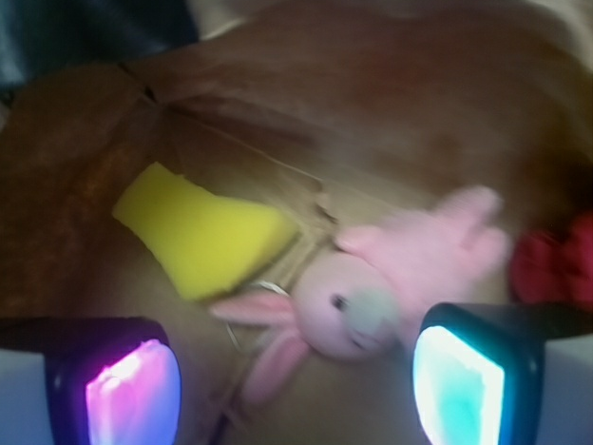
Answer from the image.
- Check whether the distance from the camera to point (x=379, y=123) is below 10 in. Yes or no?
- Yes
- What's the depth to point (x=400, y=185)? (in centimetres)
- Approximately 13.8 cm
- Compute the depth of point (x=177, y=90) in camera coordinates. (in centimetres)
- Approximately 13.2 cm
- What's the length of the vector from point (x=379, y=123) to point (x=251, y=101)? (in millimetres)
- Approximately 55 mm
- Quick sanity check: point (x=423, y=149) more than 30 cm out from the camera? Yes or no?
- No
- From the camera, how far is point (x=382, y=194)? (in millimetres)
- Approximately 138 mm
